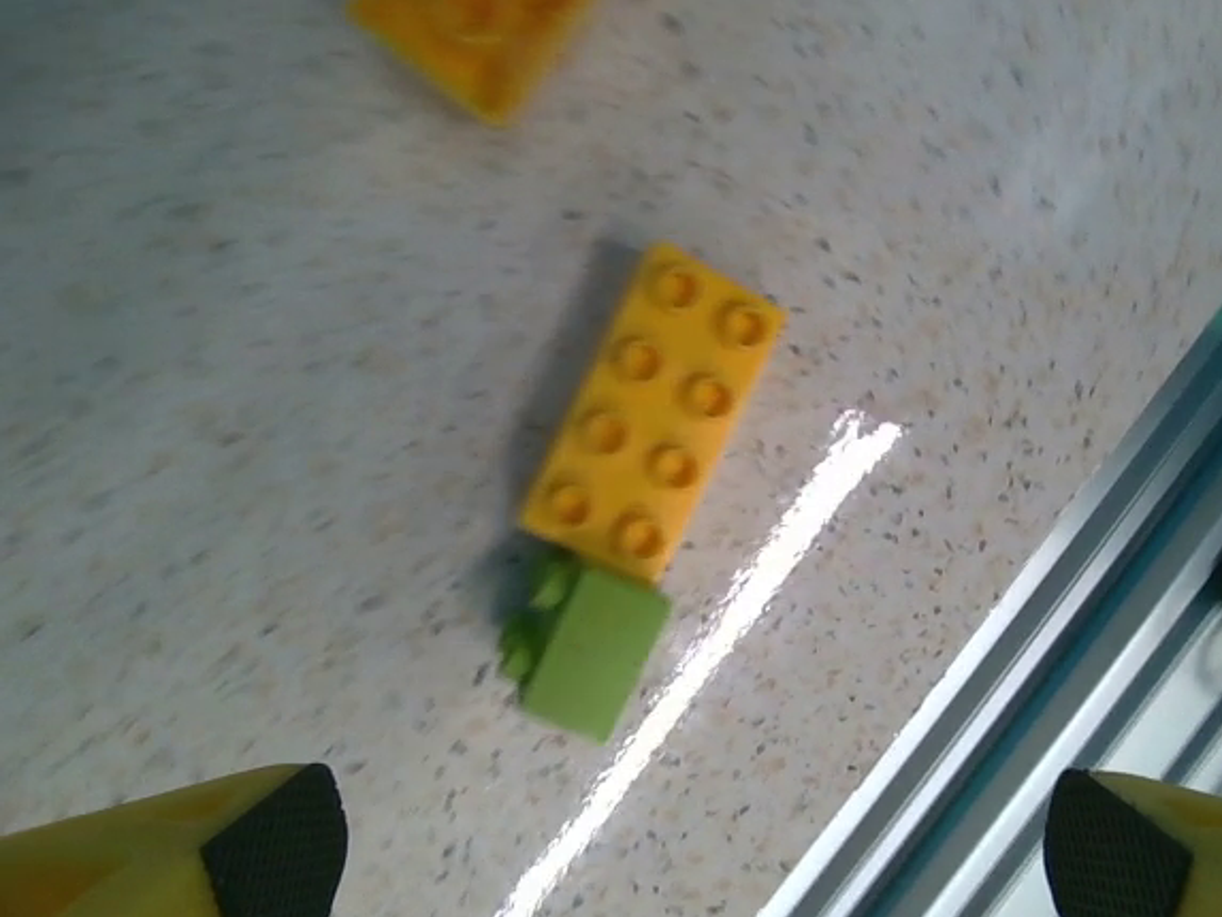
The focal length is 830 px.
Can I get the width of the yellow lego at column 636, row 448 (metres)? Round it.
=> About 0.03 metres across.
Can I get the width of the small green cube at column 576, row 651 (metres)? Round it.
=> About 0.03 metres across.
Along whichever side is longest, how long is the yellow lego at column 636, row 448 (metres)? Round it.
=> Probably 0.06 metres.
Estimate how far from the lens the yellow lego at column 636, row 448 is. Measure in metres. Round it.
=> It's about 0.17 metres away.
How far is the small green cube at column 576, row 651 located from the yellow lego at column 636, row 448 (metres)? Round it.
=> Around 0.04 metres.
